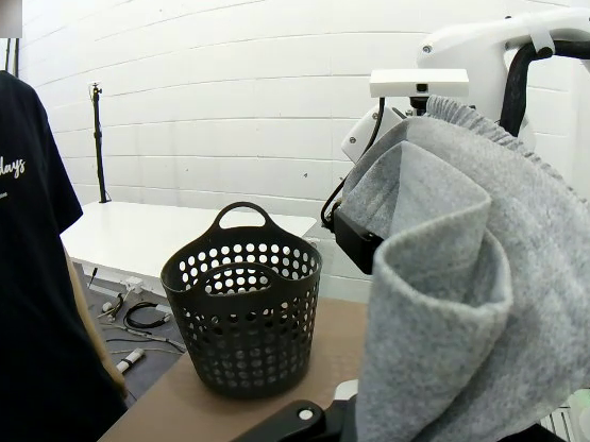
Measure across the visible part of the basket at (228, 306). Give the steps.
Physical size ≈ 20.6 cm
Opposite edges: (180, 327), (319, 274)
Apparent size = sqrt((319 - 180)^2 + (327 - 274)^2) = 149 px
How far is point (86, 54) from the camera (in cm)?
196.8
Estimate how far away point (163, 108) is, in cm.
194.0
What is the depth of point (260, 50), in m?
1.745
